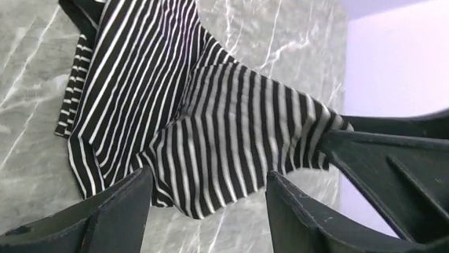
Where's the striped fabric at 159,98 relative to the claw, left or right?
Left.

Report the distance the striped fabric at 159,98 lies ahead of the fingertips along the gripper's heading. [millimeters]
145 mm.

